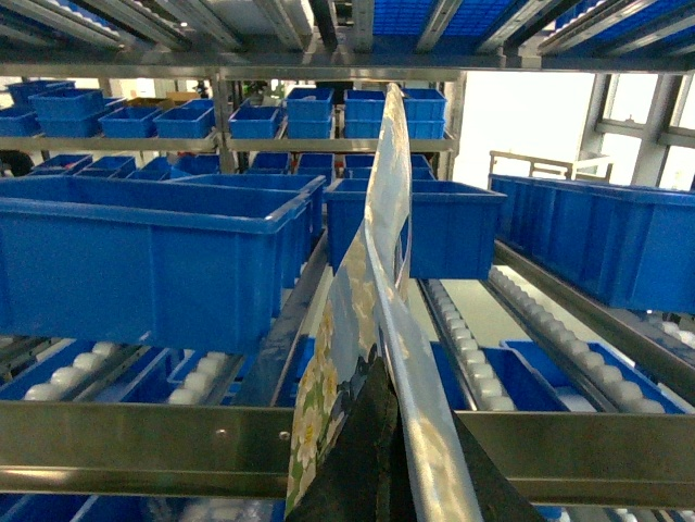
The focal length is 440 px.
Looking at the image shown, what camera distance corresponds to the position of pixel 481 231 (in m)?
0.808

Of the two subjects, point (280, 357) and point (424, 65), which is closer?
point (280, 357)

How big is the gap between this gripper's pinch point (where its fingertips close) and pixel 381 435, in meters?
0.030

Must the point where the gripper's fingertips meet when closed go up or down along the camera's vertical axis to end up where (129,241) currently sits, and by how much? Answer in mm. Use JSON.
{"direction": "up", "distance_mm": 56}

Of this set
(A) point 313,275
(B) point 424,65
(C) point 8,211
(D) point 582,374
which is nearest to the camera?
(C) point 8,211

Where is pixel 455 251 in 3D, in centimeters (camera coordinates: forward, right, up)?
(82.0, 18.4, 3.6)

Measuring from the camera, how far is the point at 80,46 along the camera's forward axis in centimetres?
115.0

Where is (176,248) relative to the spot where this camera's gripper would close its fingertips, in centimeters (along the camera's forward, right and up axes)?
(39.7, -21.7, 4.9)

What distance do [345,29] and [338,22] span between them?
0.046 meters

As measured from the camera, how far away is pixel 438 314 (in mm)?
793

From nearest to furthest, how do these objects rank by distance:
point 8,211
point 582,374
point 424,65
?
point 8,211 < point 582,374 < point 424,65

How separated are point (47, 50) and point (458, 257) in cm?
122.3

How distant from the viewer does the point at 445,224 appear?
0.802 m

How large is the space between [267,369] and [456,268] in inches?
18.21

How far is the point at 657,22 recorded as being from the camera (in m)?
0.880

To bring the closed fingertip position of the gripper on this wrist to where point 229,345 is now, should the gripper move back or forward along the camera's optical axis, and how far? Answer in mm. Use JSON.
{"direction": "forward", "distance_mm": 433}

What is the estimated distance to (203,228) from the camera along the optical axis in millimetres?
487

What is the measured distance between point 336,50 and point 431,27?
1.002ft

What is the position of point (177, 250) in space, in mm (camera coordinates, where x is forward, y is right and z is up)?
(499, -207, 23)

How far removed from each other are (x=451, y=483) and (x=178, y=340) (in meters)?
0.533

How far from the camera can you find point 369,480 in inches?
2.57

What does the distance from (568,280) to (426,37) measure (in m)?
0.596

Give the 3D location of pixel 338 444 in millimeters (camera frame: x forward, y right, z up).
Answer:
(70, -3, -28)

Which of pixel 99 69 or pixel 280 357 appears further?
pixel 99 69

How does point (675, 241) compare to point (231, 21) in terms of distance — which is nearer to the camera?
point (675, 241)

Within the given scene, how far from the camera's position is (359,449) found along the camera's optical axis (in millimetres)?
70

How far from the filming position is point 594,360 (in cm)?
59.9
